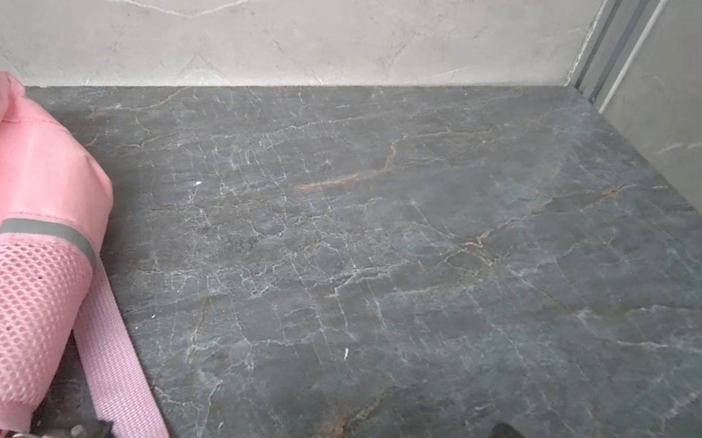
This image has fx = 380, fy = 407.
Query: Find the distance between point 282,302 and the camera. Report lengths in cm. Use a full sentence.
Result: Point 282,302 lies at roughly 22.1 centimetres from the camera.
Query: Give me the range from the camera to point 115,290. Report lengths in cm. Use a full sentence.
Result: In camera coordinates, point 115,290 has a depth of 21.5 centimetres.
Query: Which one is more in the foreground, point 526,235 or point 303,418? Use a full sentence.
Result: Between point 526,235 and point 303,418, the one more in the foreground is point 303,418.
